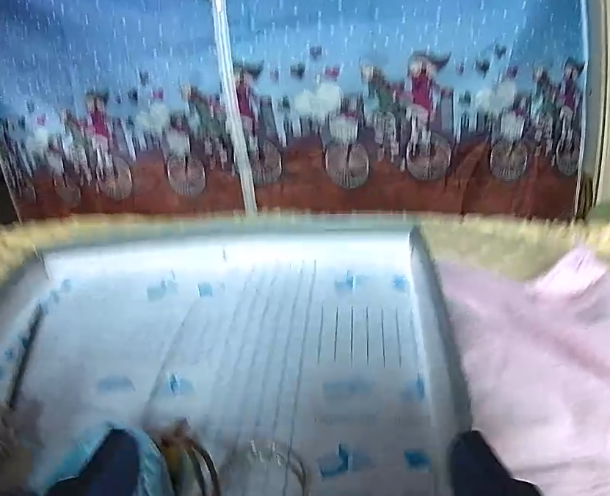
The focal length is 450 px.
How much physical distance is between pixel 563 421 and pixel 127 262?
0.352 m

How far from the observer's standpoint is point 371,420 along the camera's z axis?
0.219m

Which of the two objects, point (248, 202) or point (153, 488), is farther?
point (248, 202)

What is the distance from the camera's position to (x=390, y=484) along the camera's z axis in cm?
18.5

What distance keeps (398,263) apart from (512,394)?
153 mm

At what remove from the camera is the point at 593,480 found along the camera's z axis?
0.156 meters

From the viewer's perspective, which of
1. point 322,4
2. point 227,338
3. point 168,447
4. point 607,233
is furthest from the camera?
point 322,4

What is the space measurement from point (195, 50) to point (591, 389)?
927 mm

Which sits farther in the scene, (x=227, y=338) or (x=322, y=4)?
(x=322, y=4)

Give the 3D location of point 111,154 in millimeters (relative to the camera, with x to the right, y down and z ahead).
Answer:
(-467, -241, 1019)

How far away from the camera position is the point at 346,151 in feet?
3.066

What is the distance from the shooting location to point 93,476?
8.0 centimetres

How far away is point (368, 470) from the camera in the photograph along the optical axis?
0.193 metres

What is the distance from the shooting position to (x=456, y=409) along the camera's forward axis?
0.190m

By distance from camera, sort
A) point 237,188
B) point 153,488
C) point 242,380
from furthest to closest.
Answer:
1. point 237,188
2. point 242,380
3. point 153,488

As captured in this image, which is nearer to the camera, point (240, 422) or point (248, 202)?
point (240, 422)

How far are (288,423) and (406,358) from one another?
0.082m

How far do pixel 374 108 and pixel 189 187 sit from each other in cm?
46.1

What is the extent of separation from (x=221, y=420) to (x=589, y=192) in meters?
1.073

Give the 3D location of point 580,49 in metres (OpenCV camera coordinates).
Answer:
(0.604, -0.466, 0.800)

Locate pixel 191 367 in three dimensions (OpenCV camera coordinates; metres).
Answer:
(-0.070, 0.073, 0.266)

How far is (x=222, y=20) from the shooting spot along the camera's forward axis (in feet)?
2.772

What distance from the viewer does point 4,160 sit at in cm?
110.0
